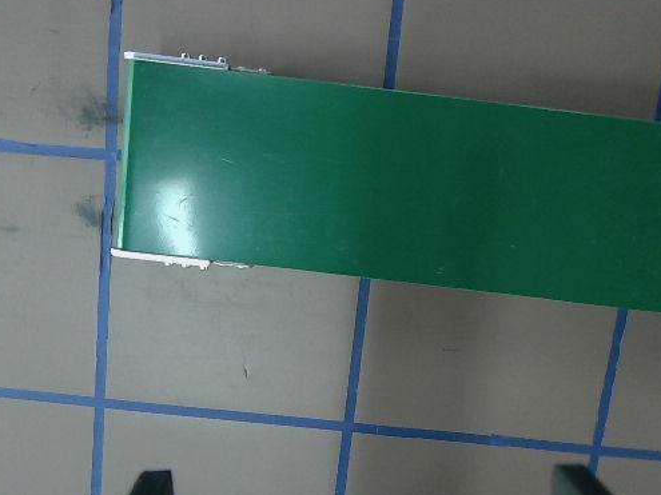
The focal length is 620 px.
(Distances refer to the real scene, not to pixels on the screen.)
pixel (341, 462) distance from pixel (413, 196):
10.9 inches
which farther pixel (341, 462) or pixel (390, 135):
pixel (341, 462)
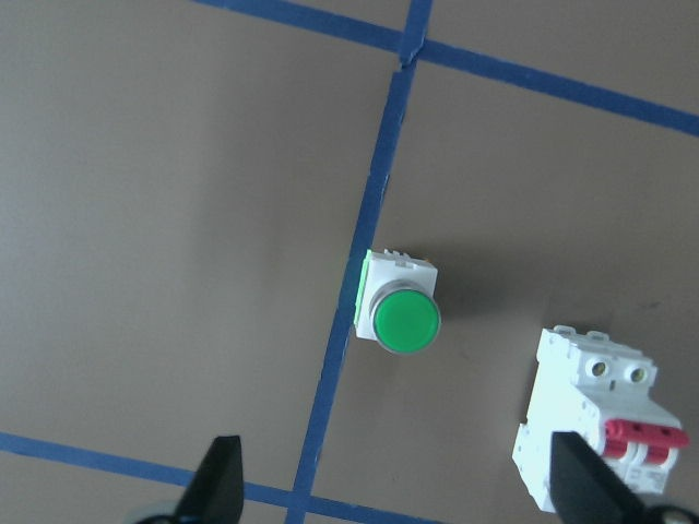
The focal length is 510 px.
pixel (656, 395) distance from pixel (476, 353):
4.0 inches
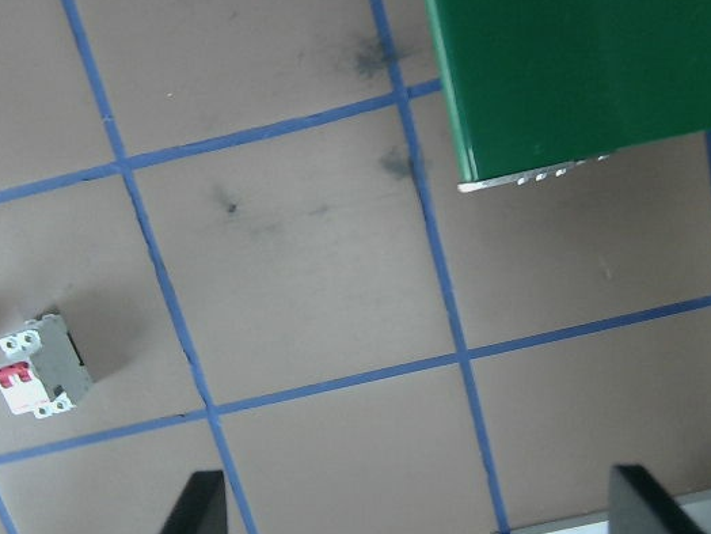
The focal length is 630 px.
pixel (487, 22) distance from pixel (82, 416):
19.6 inches
